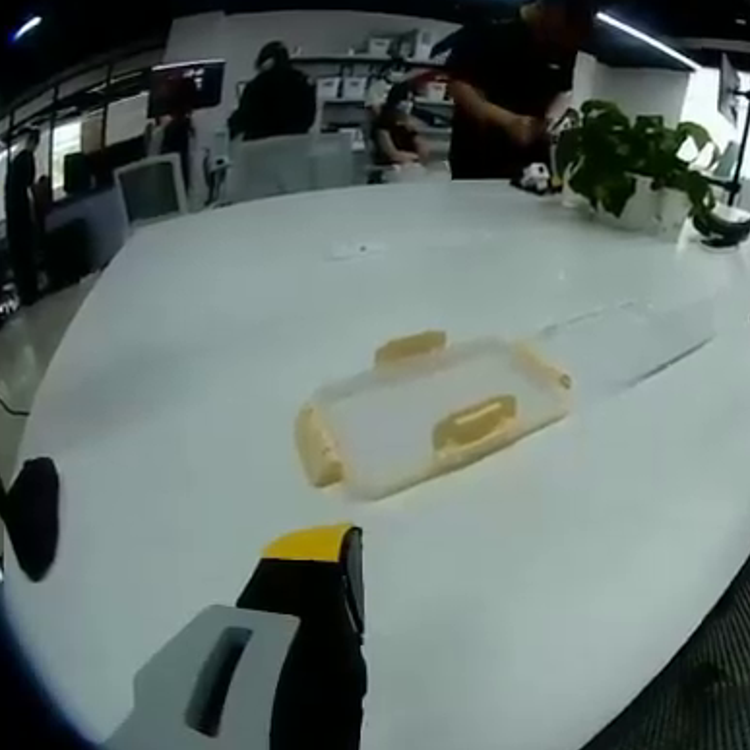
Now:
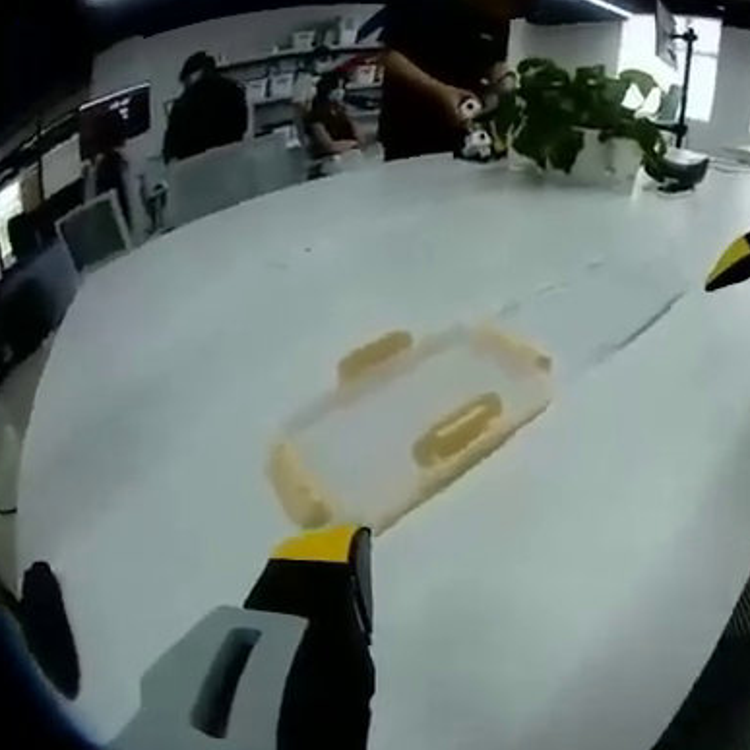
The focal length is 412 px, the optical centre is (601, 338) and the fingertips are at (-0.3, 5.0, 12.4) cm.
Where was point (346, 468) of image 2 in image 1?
[367, 438]
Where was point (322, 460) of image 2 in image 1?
[345, 427]
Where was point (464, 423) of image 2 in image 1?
[480, 416]
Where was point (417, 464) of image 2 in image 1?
[433, 445]
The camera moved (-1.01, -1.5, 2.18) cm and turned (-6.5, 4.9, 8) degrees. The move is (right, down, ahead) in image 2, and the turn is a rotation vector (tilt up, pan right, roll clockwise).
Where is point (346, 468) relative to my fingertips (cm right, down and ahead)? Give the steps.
Match in image 1: (367, 438)
Lens distortion: too large to triangulate
Estimated depth: about 19.2 cm
Right of the camera: about -14.5 cm
Down from the camera: about 7.3 cm
Offset = (right, down, depth) - fingertips = (-14.5, 7.3, 19.2) - (-0.3, 5.0, 12.4) = (-14.2, 2.3, 6.8) cm
If I closed now, would that point be between the fingertips? no
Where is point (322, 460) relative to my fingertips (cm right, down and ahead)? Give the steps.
Match in image 1: (345, 427)
Lens distortion: too large to triangulate
Estimated depth: about 19.3 cm
Right of the camera: about -16.4 cm
Down from the camera: about 7.1 cm
Offset = (right, down, depth) - fingertips = (-16.4, 7.1, 19.3) - (-0.3, 5.0, 12.4) = (-16.1, 2.1, 6.9) cm
If I closed now, would that point be between the fingertips? no
